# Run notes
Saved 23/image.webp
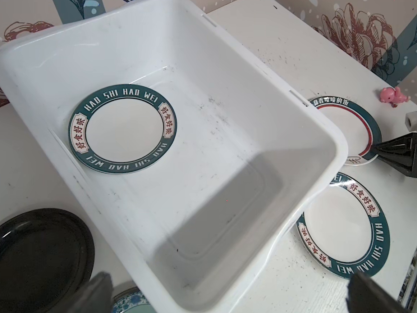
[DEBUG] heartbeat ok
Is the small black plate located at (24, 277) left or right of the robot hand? Left.
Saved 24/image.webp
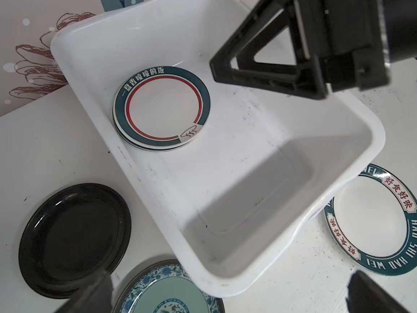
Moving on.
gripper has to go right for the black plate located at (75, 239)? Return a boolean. False
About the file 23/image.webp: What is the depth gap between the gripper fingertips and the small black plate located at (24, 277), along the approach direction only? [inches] 6.1 inches.
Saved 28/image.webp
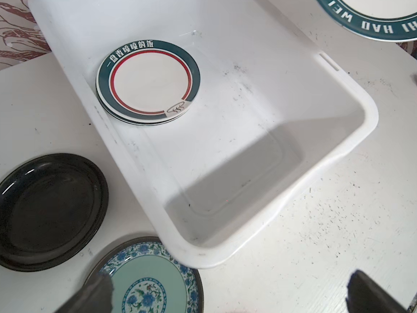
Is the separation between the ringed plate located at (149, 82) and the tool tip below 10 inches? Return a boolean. False
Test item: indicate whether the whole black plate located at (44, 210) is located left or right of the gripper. Left.
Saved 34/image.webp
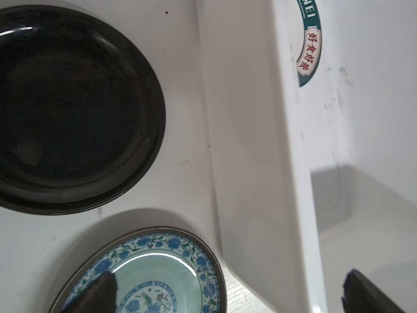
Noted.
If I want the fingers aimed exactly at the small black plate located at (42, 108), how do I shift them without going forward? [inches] Left: 5.6 inches, up: 1.0 inches.
